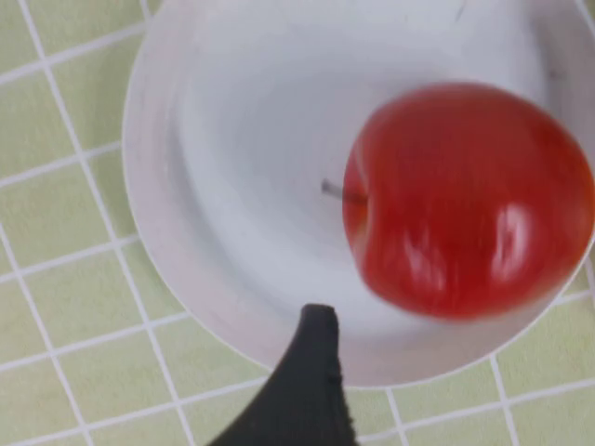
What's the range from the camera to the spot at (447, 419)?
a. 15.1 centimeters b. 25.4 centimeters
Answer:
b
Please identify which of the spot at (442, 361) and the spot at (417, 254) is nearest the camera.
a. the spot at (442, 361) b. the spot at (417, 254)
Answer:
b
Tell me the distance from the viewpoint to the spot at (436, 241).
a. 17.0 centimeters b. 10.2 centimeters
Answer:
a
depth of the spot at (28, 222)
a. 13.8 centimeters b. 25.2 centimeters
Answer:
b
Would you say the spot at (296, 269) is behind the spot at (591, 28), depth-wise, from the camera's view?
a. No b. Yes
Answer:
b
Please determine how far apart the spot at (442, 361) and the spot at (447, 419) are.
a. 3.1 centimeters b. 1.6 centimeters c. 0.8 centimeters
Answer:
a
